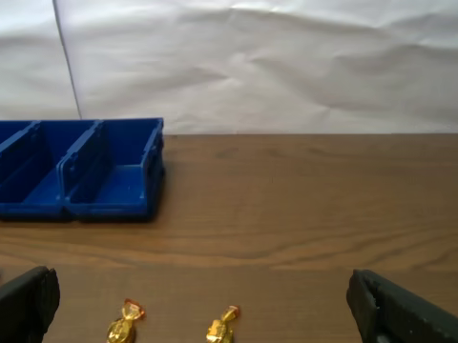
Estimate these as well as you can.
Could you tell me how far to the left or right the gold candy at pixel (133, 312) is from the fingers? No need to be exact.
7 cm to the left

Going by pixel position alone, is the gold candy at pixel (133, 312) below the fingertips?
yes

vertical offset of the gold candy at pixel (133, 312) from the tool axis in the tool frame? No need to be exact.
16 cm down

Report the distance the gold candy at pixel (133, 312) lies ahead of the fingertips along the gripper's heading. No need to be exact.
11 cm

